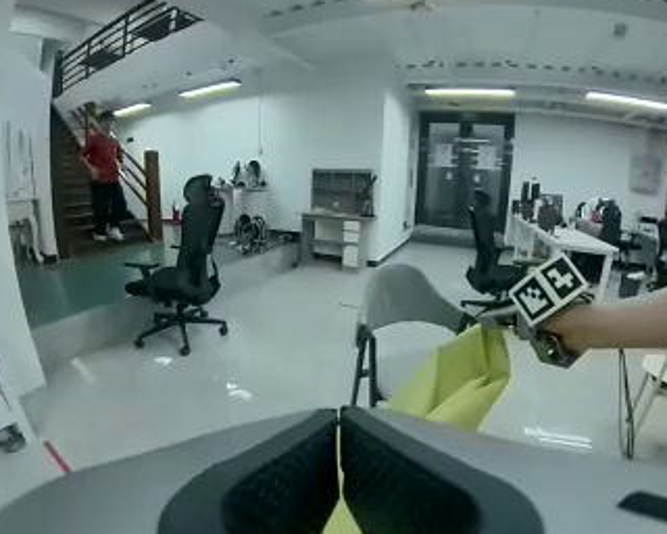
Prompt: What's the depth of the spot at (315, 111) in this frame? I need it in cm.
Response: About 392.4 centimetres

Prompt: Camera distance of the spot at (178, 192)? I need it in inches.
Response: About 202.1 inches

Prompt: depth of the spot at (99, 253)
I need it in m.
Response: About 3.213 metres

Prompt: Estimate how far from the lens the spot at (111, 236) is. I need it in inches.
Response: About 142.5 inches

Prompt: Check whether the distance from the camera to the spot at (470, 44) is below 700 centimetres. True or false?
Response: True

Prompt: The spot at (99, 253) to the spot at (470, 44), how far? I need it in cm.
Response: About 501.7 centimetres

